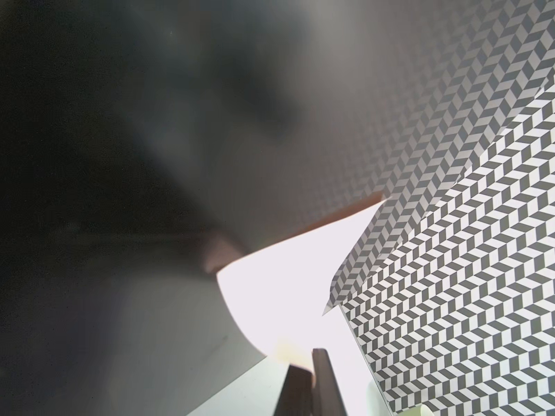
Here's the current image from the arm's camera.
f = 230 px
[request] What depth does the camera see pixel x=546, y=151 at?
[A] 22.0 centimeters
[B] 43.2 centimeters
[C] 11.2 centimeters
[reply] [B] 43.2 centimeters
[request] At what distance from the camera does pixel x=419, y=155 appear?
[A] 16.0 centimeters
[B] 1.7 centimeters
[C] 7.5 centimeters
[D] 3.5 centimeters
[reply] [A] 16.0 centimeters
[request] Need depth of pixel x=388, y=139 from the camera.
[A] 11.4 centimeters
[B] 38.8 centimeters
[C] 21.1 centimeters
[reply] [A] 11.4 centimeters
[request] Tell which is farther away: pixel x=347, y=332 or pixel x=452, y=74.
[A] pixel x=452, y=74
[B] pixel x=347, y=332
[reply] [B] pixel x=347, y=332
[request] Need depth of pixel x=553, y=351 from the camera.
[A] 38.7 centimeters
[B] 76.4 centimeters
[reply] [A] 38.7 centimeters
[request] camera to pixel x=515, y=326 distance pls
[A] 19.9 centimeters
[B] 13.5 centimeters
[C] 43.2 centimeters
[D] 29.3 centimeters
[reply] [C] 43.2 centimeters
